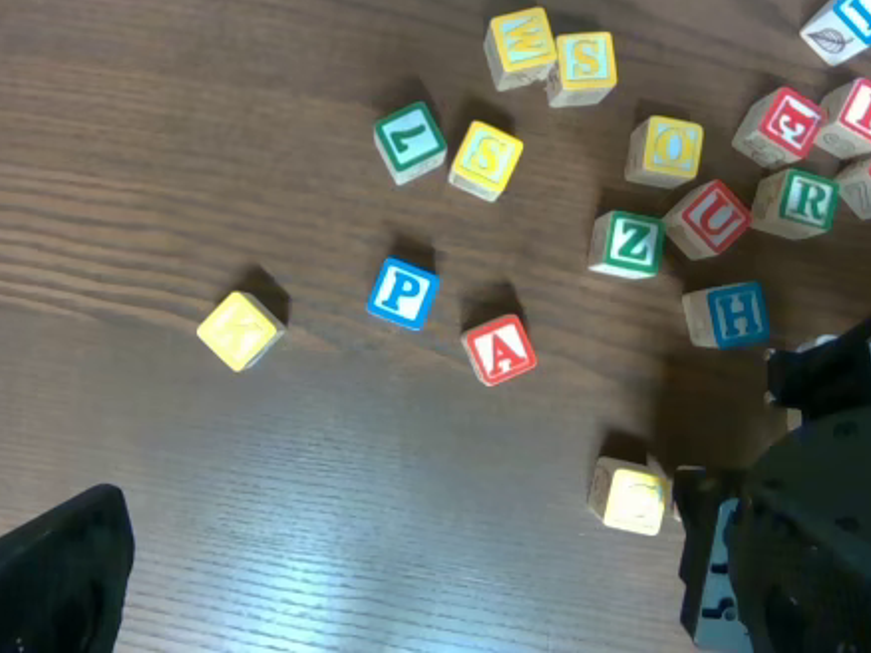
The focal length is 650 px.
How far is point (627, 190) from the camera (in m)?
0.372
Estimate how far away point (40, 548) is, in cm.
7.7
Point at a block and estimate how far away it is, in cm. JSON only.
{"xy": [241, 331], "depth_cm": 33.0}
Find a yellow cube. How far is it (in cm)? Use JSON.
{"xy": [484, 166], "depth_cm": 33.9}
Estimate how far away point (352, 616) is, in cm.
35.6
